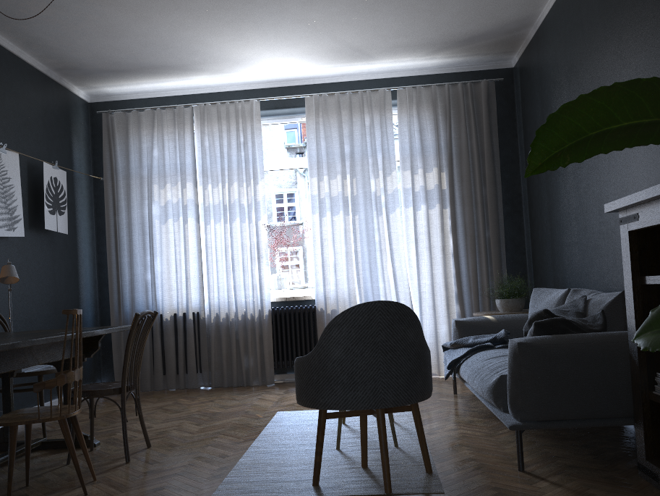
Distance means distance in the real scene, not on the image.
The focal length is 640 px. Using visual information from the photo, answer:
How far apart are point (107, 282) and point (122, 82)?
6.51 ft

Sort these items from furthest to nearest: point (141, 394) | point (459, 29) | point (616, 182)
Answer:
point (141, 394)
point (459, 29)
point (616, 182)

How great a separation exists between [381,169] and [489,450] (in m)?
3.48

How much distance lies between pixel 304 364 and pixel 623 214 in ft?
4.95

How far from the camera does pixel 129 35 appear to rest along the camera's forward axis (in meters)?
5.19

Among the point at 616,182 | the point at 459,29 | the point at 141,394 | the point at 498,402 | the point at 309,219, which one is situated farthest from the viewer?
the point at 309,219

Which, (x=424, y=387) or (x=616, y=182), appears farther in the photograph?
(x=616, y=182)

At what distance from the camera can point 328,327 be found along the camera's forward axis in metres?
2.71

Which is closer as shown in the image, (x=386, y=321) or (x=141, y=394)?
(x=386, y=321)

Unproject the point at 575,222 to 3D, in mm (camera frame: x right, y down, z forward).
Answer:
(1796, -184, 4704)

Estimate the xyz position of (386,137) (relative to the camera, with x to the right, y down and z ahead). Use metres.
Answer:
(0.54, -1.05, 6.18)

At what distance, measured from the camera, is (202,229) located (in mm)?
6272

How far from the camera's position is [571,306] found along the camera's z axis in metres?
3.49

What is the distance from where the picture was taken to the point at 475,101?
620cm

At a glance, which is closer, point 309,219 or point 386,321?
point 386,321

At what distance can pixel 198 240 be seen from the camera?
6.26 meters

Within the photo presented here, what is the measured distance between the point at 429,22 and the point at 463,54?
2.97 feet

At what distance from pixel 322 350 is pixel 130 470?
1.34m

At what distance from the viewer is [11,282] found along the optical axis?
404 centimetres

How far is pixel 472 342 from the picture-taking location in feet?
14.6

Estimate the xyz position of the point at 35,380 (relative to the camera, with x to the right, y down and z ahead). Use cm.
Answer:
(-241, 108, 519)

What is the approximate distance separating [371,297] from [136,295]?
2.33 metres

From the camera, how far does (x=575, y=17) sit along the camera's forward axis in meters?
4.49
